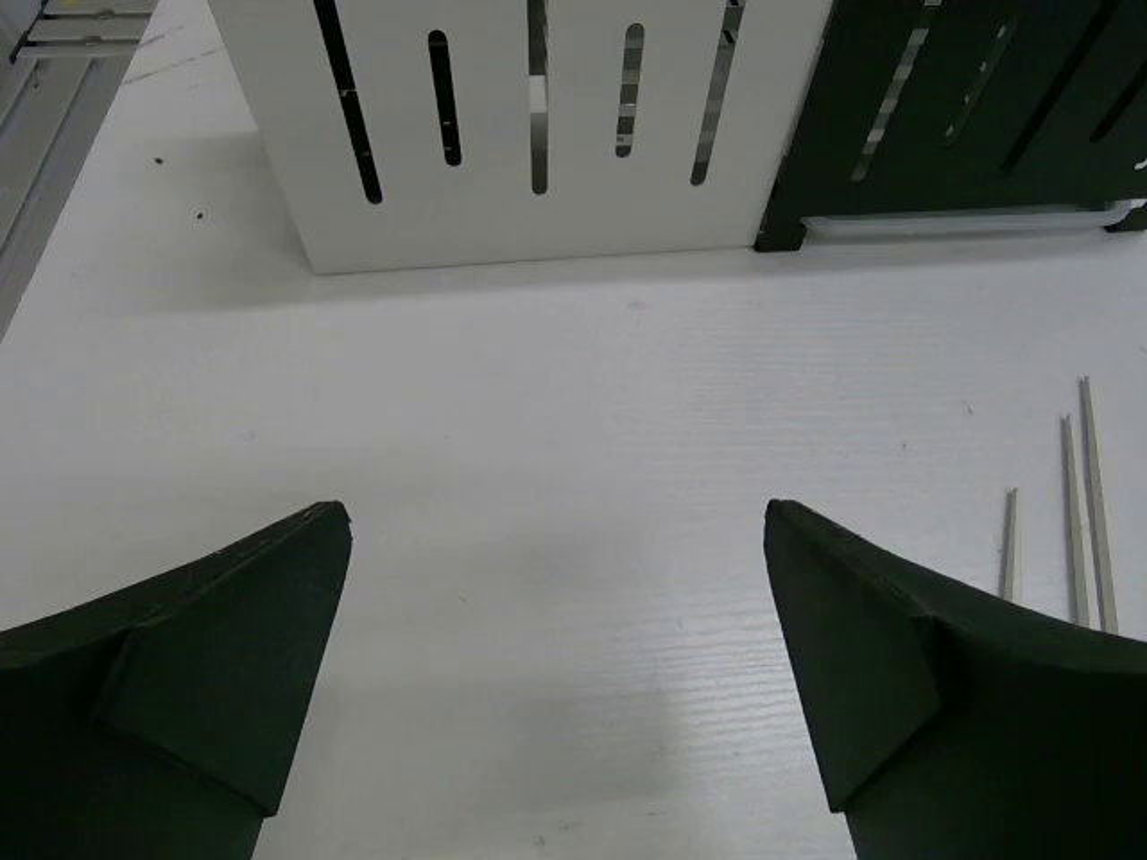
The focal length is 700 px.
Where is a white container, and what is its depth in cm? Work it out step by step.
Pixel: (522, 180)
Edges: (262, 137), (785, 137)
Apparent size = 785 - 262 = 523 px
Actual size ≈ 18.5 cm
Depth = focal length * actual size / apparent size = 700 * 18.5 / 523 = 24.8 cm
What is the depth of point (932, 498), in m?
0.238
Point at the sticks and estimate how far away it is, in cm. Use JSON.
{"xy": [1072, 504], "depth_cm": 23.8}
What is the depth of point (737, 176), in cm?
27.2
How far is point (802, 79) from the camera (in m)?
0.239
